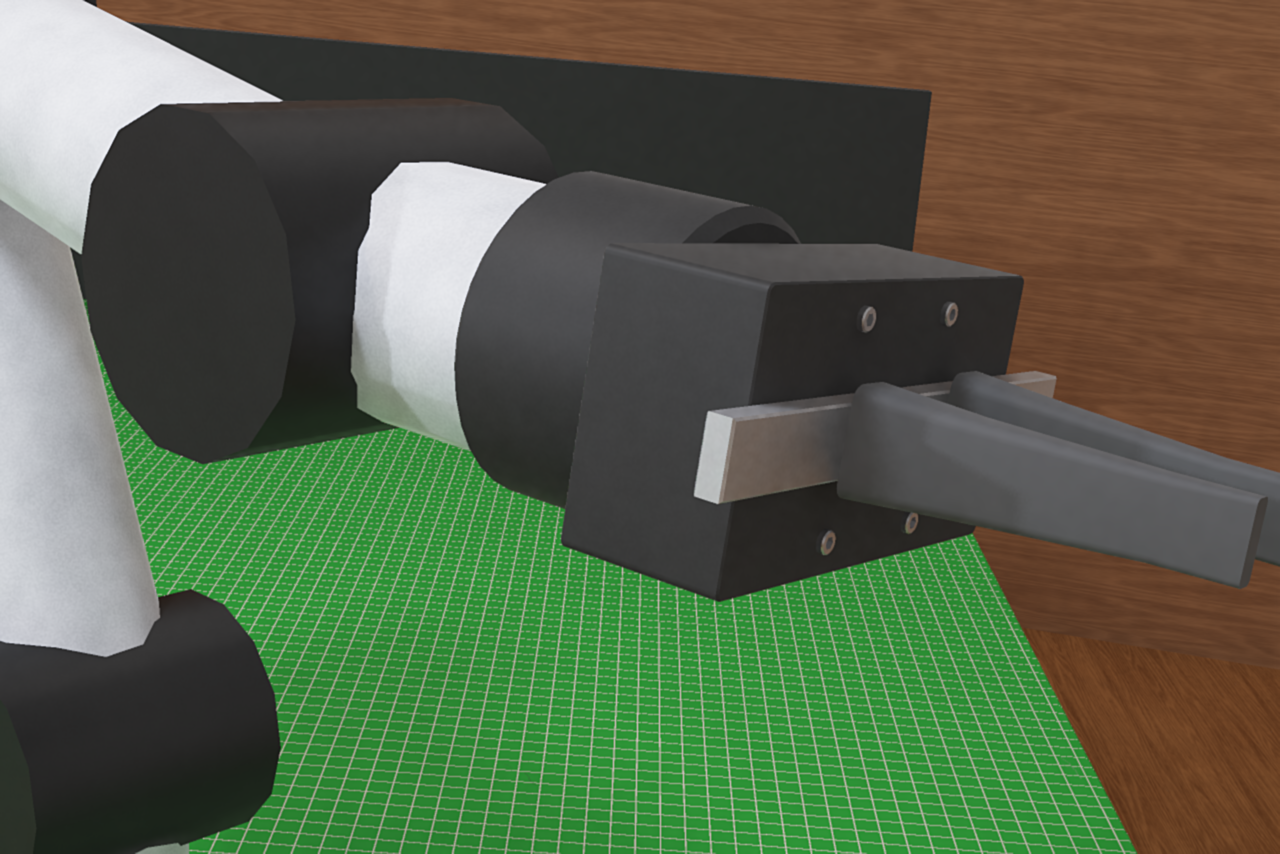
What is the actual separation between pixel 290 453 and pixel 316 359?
98.5 centimetres

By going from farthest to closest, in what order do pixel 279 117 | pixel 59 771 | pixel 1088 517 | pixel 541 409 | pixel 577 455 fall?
pixel 59 771
pixel 279 117
pixel 541 409
pixel 577 455
pixel 1088 517

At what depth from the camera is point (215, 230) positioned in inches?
16.53

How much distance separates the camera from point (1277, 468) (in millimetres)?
2982

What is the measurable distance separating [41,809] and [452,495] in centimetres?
76.9

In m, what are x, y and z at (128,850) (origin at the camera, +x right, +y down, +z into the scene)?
(-0.158, 0.131, 0.588)

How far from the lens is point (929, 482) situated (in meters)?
0.346

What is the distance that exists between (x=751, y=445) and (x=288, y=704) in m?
0.679

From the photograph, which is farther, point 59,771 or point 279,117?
point 59,771

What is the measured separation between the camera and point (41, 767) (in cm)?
55.3

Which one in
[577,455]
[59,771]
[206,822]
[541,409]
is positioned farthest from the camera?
[206,822]

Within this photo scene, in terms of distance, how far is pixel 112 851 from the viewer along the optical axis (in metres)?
0.581

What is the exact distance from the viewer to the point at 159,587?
1103 millimetres

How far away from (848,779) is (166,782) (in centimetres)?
43.0

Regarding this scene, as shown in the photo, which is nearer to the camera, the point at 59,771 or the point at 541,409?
the point at 541,409

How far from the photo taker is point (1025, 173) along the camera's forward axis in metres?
2.971

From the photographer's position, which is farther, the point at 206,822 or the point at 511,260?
the point at 206,822

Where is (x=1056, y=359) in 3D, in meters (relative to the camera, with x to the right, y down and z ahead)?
(0.660, -0.107, 3.027)

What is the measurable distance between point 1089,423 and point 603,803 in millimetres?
557

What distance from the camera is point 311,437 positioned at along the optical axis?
1.442ft

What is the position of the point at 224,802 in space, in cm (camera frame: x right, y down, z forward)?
(-13.2, 12.0, 60.8)

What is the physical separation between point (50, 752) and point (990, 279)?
0.317m

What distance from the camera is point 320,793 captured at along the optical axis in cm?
87.0
